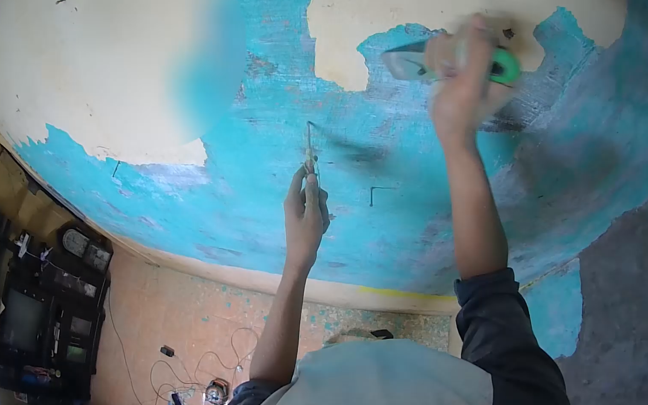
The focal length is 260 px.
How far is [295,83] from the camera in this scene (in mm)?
348

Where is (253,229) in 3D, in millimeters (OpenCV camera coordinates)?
(-244, 93, 885)

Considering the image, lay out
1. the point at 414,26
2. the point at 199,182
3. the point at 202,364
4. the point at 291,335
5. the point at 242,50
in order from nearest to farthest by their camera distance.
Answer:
1. the point at 414,26
2. the point at 242,50
3. the point at 291,335
4. the point at 199,182
5. the point at 202,364

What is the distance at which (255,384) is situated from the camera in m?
0.333

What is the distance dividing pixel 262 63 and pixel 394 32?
7.16 inches

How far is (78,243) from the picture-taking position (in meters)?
1.742

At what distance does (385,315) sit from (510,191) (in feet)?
5.828

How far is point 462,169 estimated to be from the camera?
24.6 cm

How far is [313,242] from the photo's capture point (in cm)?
37.2

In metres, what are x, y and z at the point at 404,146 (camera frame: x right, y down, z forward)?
(0.137, -0.095, 0.427)

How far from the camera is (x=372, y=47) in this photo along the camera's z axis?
280mm

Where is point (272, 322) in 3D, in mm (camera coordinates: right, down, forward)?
(-79, 183, 368)

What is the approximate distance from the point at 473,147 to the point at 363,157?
26.1 centimetres

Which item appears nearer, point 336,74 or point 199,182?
point 336,74

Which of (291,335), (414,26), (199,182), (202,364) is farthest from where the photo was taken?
(202,364)

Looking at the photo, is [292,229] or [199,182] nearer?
[292,229]

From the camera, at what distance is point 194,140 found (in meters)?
0.497

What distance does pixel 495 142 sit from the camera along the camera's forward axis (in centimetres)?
36.8

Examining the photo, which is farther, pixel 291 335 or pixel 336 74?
pixel 291 335

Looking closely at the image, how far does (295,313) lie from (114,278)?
2869mm

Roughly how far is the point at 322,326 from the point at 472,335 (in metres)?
1.846

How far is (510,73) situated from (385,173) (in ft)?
1.186

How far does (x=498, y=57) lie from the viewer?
0.139m
